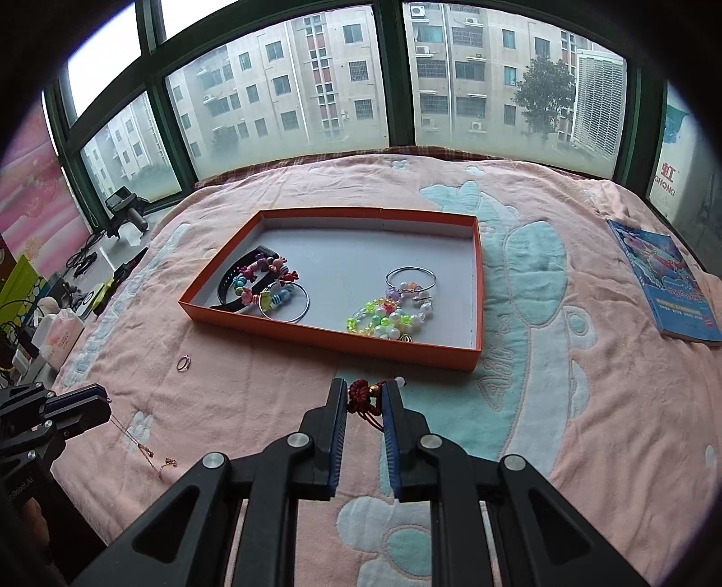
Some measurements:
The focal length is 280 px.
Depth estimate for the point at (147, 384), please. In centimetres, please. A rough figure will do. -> 22
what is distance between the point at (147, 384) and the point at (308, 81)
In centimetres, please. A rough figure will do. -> 64
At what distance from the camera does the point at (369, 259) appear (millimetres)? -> 304
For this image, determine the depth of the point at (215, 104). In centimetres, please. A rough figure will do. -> 48
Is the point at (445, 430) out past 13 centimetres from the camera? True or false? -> true
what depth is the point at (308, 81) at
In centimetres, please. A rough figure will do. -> 45
